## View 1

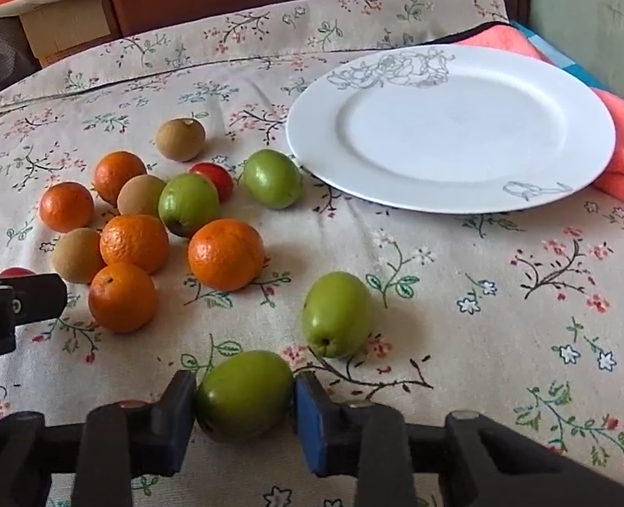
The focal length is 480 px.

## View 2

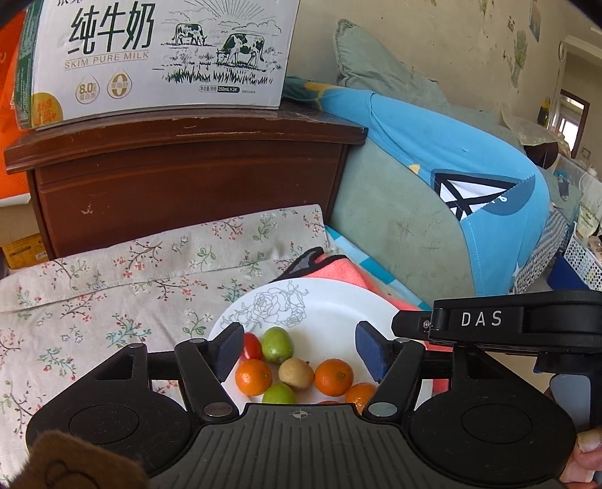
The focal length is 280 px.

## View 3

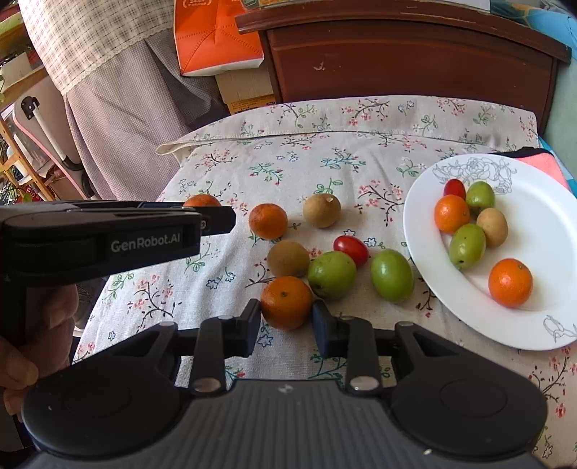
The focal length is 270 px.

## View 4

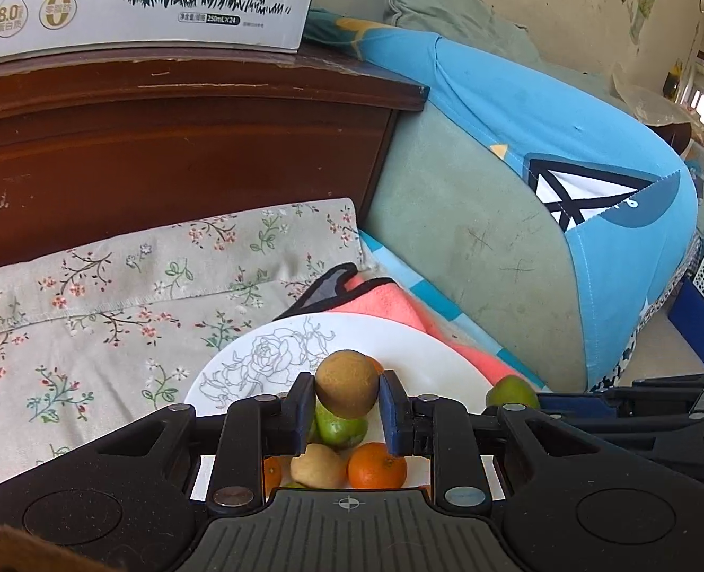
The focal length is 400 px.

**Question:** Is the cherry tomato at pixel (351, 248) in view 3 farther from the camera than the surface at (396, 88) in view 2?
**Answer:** No.

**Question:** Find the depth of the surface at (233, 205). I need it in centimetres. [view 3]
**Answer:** Approximately 26.4 centimetres.

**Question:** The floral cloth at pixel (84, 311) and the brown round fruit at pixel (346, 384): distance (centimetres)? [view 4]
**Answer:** Approximately 22.6 centimetres.

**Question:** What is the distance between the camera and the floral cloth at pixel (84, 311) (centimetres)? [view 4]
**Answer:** Approximately 24.7 centimetres.

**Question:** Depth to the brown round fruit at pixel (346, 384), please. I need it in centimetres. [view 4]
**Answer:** Approximately 13.8 centimetres.

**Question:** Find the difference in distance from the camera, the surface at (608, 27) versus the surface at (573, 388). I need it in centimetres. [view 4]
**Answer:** Approximately 78.2 centimetres.

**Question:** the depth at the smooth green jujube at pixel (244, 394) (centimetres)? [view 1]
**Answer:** Approximately 12.8 centimetres.

